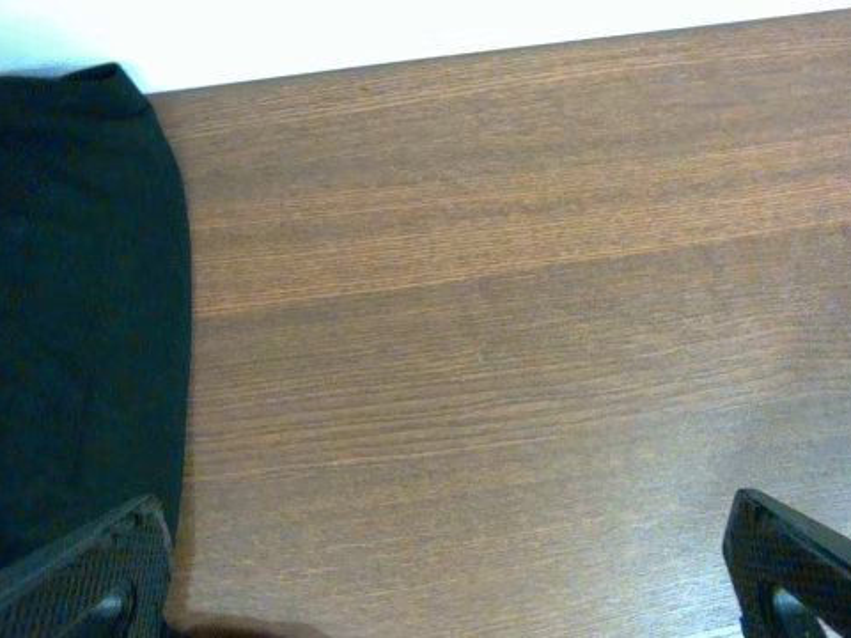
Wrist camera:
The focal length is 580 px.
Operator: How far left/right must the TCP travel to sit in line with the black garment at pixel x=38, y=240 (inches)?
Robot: Just about 9.9 inches to the left.
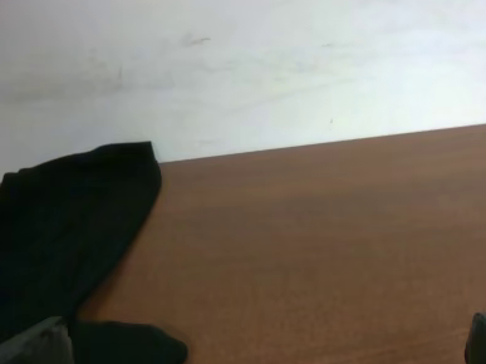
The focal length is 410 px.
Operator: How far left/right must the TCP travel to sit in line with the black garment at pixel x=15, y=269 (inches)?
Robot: Just about 9.8 inches to the left.
